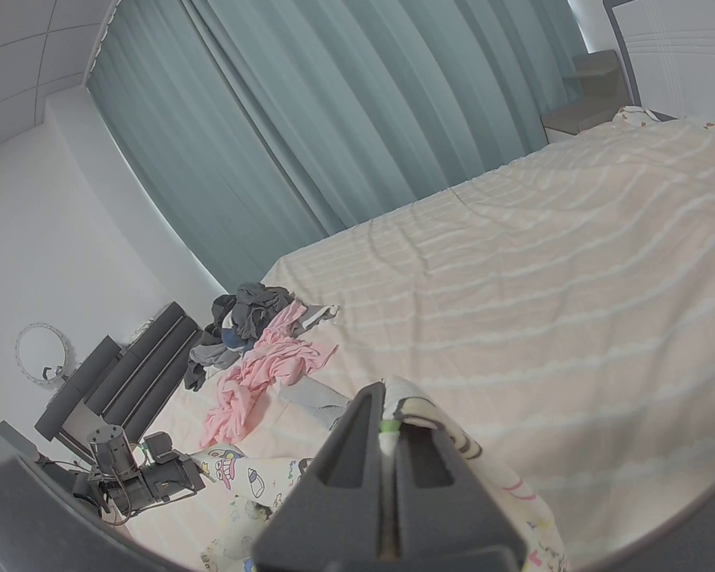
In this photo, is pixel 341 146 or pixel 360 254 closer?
pixel 360 254

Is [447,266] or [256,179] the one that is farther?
[256,179]

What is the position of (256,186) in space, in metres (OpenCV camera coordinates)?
(-0.691, -0.647, 1.669)

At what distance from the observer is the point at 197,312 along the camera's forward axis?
2415mm

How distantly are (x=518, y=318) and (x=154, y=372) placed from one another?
2.65m

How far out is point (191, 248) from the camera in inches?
94.63

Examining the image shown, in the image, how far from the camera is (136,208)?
202.2cm

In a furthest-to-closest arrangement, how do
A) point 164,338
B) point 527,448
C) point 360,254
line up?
point 164,338 → point 360,254 → point 527,448

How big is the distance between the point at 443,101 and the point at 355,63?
46.3cm

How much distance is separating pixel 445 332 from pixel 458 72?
1138 millimetres

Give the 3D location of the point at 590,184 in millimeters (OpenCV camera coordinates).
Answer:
(522, -210, 439)

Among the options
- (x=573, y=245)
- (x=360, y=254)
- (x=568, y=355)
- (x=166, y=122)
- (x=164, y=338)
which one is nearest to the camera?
(x=568, y=355)

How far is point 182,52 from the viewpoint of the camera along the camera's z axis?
113.8 centimetres

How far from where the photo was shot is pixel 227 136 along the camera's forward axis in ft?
4.83

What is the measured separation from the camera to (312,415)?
1.698 feet

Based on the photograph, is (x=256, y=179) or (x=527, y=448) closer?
(x=527, y=448)

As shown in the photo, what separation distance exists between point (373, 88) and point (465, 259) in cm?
99.7

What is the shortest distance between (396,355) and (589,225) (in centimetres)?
46.7

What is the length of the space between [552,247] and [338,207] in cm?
129.7

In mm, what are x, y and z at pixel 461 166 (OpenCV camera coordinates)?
(524, -590, 1191)

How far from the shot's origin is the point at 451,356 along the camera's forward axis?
441 millimetres

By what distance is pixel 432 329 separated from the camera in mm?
516

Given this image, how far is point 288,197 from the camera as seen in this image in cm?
162.6
